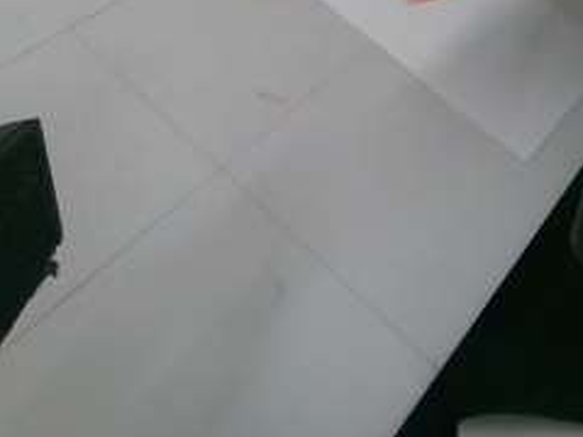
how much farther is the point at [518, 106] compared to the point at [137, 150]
About 0.048 meters

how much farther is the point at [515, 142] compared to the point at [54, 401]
About 0.078 meters

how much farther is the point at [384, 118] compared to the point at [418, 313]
About 0.034 meters

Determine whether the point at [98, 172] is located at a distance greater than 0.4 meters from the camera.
No

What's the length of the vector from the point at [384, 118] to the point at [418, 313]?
About 0.086 meters

